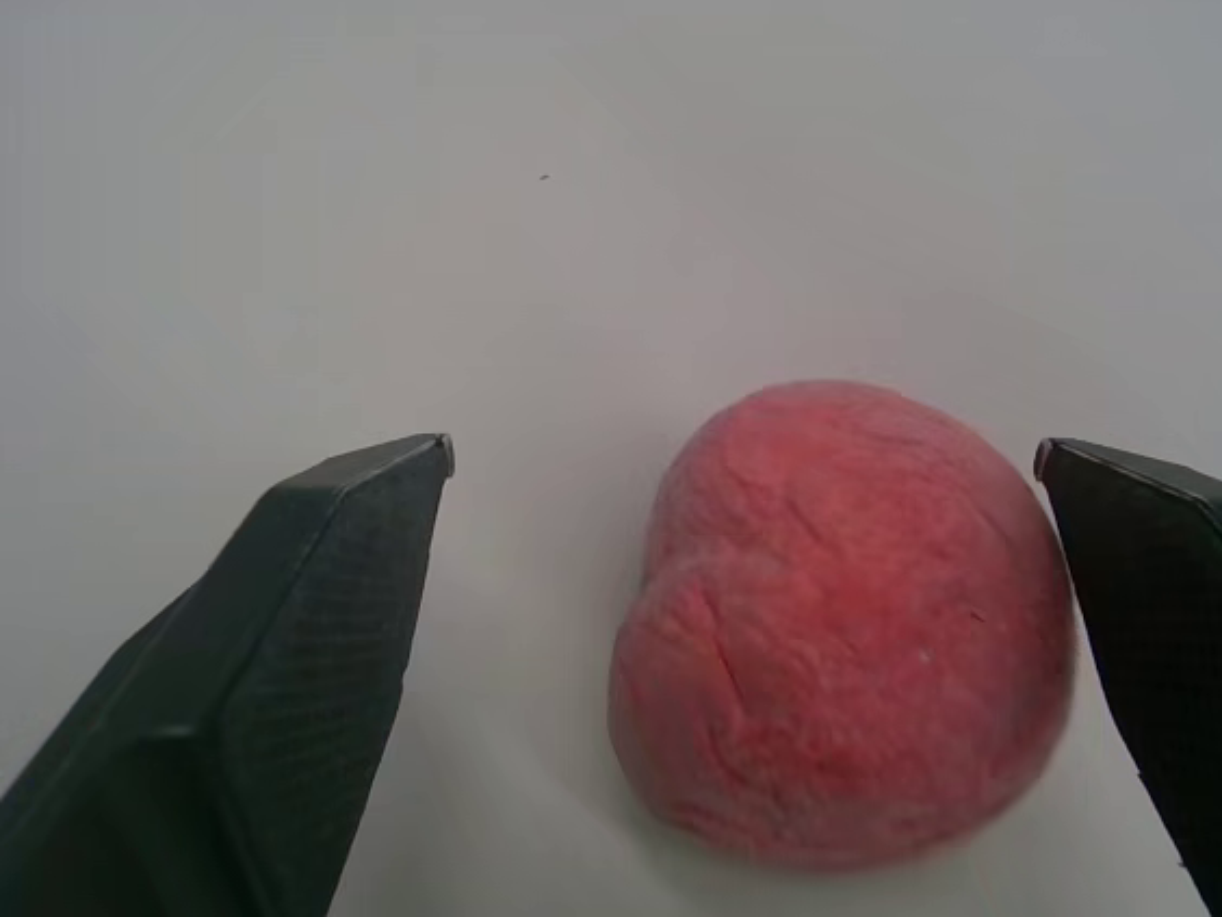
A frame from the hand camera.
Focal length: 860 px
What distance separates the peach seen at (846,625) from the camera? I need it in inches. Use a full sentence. From the lens, the peach seen at (846,625) is about 3.1 inches away.
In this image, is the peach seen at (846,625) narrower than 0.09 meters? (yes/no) Yes
